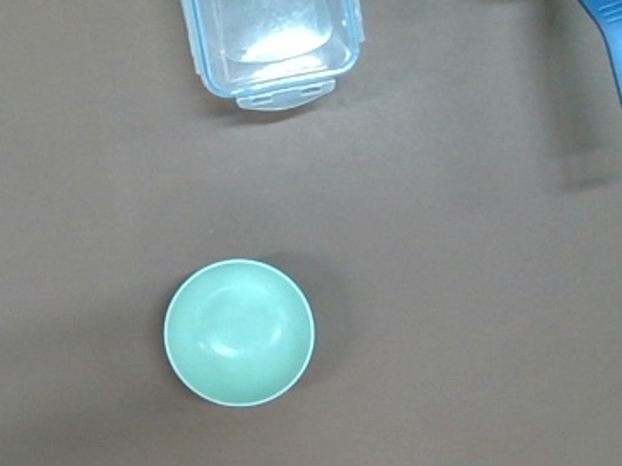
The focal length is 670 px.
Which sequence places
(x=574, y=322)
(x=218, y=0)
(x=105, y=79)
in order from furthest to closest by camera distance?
(x=574, y=322) > (x=105, y=79) > (x=218, y=0)

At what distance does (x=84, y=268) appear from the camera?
0.617m

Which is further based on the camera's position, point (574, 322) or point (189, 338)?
point (574, 322)

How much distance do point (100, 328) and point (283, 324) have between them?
17.8 cm

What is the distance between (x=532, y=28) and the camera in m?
0.635

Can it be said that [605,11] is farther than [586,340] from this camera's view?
No

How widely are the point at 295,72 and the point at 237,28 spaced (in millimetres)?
62

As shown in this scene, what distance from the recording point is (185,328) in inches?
24.04

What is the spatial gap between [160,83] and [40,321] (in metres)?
0.254

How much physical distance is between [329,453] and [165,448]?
0.163 metres

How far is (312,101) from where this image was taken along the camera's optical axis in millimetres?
626

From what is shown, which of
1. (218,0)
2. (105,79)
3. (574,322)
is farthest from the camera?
(574,322)

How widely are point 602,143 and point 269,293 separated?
336mm

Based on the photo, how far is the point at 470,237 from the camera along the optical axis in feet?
2.110

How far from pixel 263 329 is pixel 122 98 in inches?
9.95

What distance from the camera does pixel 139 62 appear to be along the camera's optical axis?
2.001ft

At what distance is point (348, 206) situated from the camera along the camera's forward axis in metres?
0.635

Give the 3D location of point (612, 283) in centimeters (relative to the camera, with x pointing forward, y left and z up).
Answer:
(65.4, -28.4, -4.9)

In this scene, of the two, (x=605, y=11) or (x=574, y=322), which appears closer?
(x=605, y=11)

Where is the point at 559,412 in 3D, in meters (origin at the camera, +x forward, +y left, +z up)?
(0.657, -0.241, -0.176)

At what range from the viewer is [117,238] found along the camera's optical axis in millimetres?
619

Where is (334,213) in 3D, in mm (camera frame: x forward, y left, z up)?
(635, -21, 18)

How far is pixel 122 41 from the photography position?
0.608 m
